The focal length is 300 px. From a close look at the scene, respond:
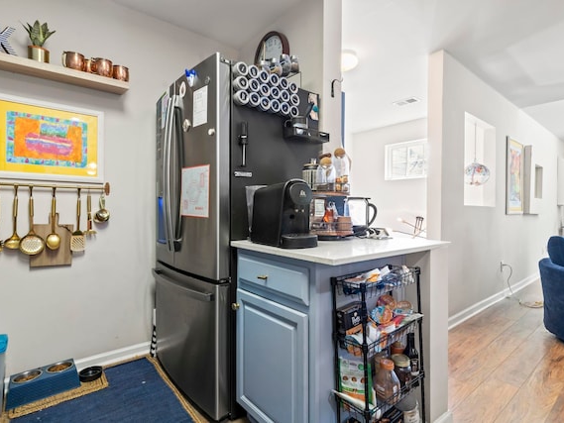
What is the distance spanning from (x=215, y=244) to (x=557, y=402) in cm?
219

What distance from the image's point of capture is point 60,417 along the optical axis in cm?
158

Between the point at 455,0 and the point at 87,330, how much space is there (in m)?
3.56

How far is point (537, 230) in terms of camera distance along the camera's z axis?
5.21 m

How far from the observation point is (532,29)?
2.63 m

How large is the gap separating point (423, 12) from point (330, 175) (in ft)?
5.95

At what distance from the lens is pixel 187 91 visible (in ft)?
5.56

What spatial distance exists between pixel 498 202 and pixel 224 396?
3893mm

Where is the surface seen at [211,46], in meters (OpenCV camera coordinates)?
(-0.61, -1.44, 2.64)

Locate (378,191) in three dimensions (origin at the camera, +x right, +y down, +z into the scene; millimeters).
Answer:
(1847, -382, 5839)

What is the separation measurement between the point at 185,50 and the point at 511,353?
359cm

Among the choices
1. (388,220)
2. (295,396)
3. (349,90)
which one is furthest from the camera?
(388,220)

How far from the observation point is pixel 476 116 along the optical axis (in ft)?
11.1

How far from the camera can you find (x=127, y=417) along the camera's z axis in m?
1.57

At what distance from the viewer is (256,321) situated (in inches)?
54.0

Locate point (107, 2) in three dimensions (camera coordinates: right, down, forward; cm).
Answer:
(-122, -147, 213)

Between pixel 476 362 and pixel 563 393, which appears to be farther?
pixel 476 362

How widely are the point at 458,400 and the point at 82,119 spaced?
116 inches

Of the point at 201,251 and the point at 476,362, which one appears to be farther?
the point at 476,362

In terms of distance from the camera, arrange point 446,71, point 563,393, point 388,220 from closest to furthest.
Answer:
point 563,393
point 446,71
point 388,220

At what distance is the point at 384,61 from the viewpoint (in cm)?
316

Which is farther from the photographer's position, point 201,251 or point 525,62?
point 525,62

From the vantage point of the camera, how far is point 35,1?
6.14 ft
